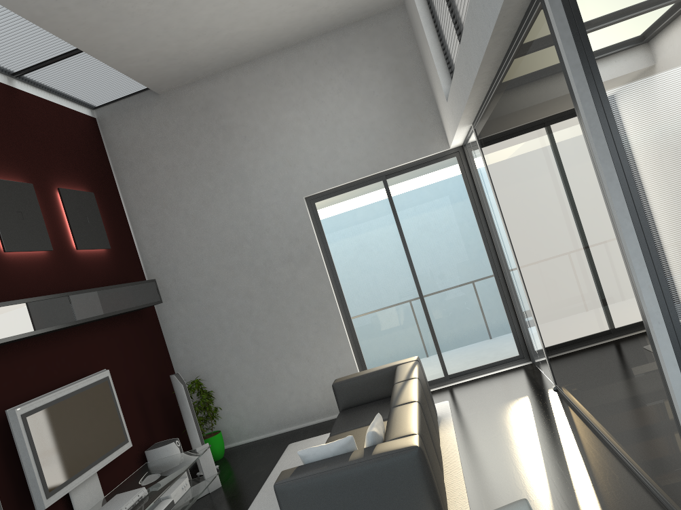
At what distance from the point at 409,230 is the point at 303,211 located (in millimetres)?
1323

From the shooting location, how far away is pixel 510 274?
6587 millimetres

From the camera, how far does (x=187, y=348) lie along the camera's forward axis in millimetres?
7603

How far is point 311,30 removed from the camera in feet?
23.1

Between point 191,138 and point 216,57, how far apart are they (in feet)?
3.58

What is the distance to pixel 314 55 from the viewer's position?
730 centimetres

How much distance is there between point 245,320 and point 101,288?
78.7 inches

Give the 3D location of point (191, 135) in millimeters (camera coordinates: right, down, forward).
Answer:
(-1859, -1490, 7523)

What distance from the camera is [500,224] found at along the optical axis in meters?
6.18

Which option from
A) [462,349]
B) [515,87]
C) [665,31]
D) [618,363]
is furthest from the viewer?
[462,349]

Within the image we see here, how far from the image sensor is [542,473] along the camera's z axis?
4.13 m

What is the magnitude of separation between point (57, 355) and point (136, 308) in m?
1.18

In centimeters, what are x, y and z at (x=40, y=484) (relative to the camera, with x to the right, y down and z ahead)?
(-225, 172, 450)

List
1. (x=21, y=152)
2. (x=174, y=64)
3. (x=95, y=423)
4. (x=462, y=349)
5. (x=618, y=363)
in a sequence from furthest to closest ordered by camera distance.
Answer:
(x=462, y=349) → (x=174, y=64) → (x=21, y=152) → (x=95, y=423) → (x=618, y=363)

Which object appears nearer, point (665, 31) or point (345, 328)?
point (665, 31)

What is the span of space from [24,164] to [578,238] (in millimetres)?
5157

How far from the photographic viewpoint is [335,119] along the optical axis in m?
7.29

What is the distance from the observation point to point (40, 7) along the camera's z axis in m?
4.86

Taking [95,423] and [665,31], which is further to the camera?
[95,423]

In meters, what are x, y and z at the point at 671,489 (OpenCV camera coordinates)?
(1.69, 1.20, 3.09)

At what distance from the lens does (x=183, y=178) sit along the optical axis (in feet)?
24.8

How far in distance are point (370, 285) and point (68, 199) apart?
3.54 meters

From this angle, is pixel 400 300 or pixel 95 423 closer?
pixel 95 423
